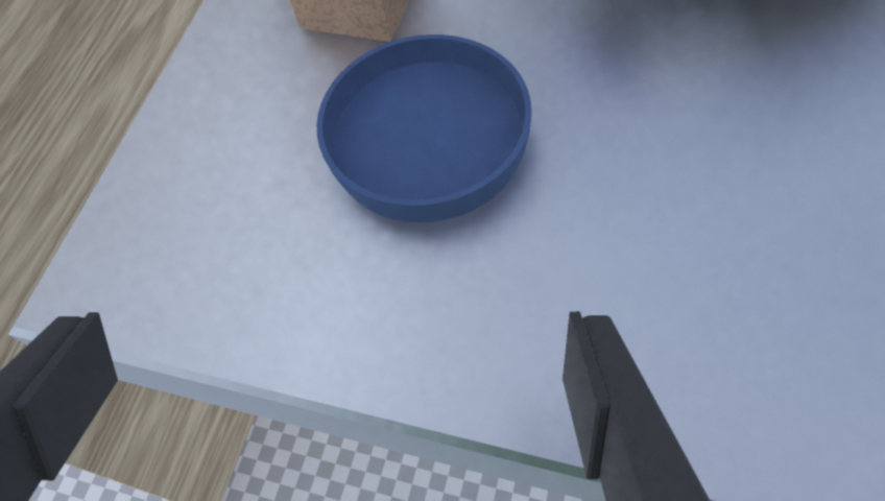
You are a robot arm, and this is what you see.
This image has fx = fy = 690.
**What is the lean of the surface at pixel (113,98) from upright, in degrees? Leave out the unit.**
0

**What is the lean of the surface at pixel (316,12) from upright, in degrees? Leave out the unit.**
0

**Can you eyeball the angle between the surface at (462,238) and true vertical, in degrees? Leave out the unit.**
90

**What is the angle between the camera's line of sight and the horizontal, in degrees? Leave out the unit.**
61

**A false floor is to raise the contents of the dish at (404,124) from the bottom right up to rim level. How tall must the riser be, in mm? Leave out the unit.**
9

